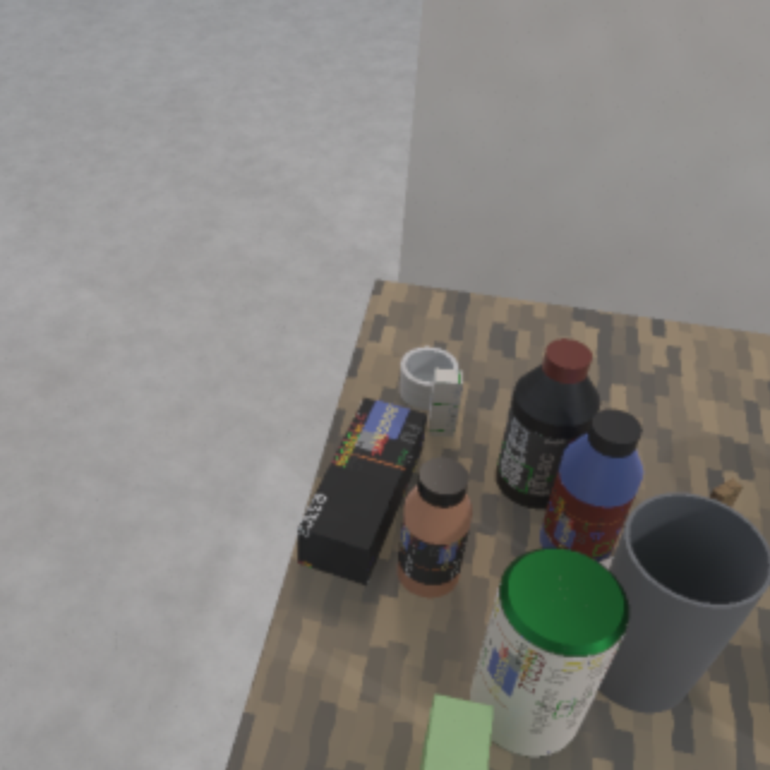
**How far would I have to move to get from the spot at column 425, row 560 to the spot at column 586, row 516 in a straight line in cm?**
10.8 centimeters

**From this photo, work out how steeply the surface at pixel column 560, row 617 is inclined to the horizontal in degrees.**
0 deg

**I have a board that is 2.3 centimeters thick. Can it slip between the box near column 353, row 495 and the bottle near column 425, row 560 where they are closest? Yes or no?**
no

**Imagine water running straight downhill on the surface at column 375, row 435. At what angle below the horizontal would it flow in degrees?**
0 deg

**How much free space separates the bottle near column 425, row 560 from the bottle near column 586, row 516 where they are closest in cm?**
6.3 centimeters

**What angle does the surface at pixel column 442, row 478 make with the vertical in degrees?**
89 deg

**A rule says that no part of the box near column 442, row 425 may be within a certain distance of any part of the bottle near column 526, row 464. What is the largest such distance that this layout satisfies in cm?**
4.1 centimeters

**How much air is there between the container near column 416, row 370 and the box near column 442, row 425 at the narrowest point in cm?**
1.3 centimeters

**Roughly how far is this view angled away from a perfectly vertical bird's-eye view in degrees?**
47 deg

